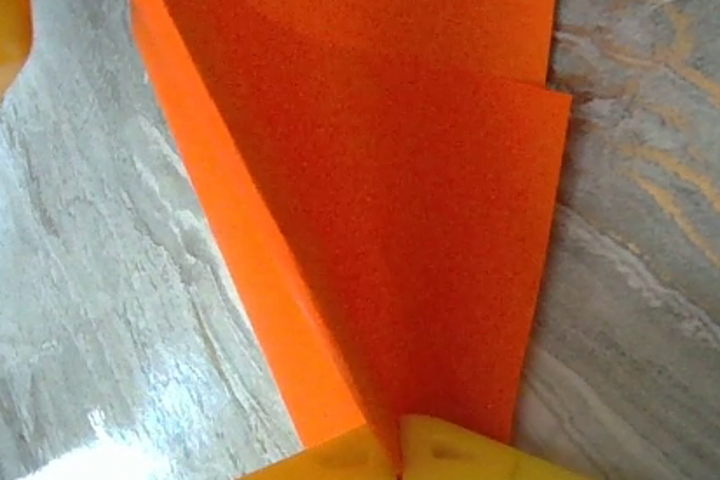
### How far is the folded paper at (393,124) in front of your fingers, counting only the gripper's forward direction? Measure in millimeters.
14mm

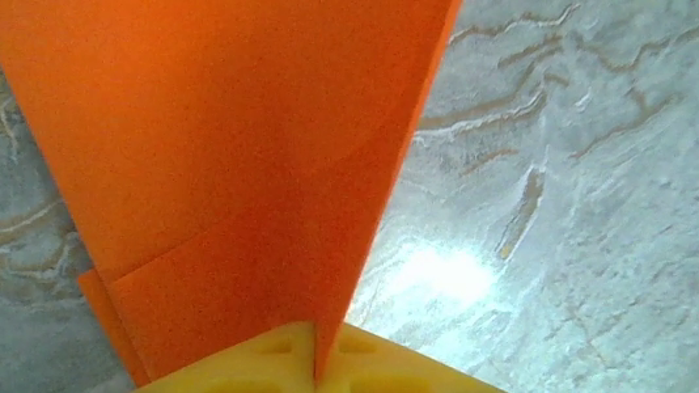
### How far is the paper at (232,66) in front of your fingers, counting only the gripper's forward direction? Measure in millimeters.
22mm

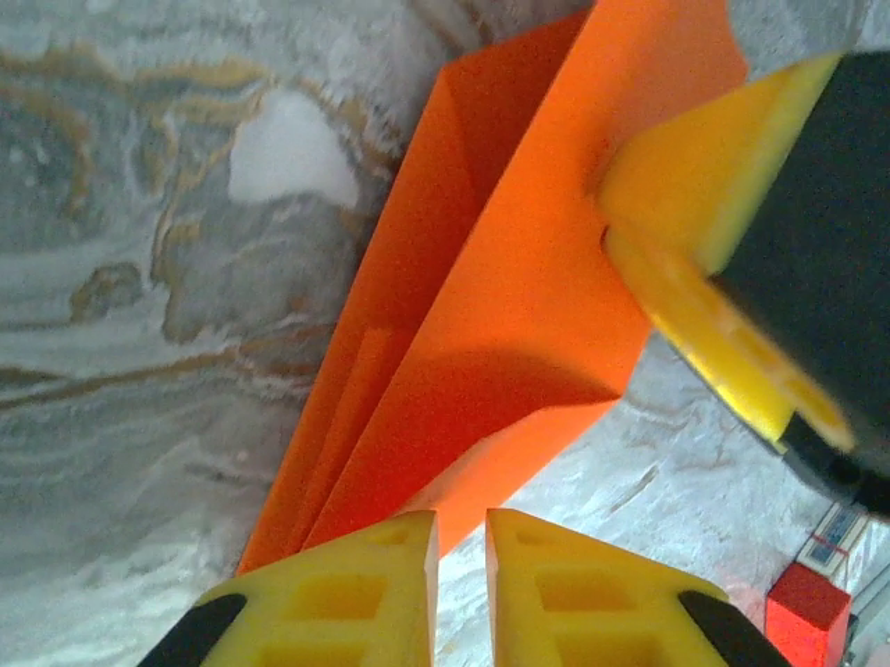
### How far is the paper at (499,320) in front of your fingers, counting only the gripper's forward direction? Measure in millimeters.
28mm

